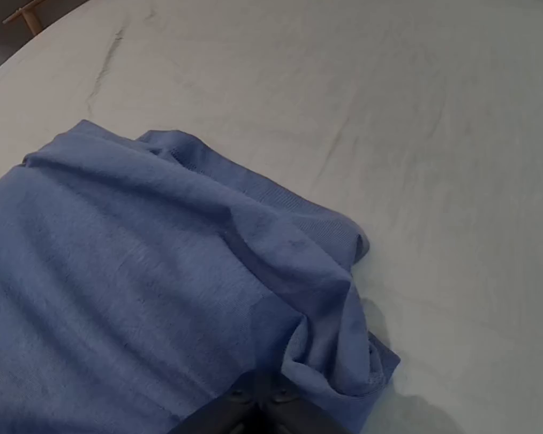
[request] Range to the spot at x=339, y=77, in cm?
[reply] Roughly 22.7 cm.
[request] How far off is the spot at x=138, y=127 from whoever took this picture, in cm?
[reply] Roughly 22.1 cm.
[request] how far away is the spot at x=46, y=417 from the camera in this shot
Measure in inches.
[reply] Roughly 3.8 in.
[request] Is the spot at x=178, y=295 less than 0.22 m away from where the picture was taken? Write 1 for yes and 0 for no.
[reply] 1
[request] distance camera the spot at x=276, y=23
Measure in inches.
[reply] Roughly 12.1 in.
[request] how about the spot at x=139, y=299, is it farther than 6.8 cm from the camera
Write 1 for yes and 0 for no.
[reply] 1
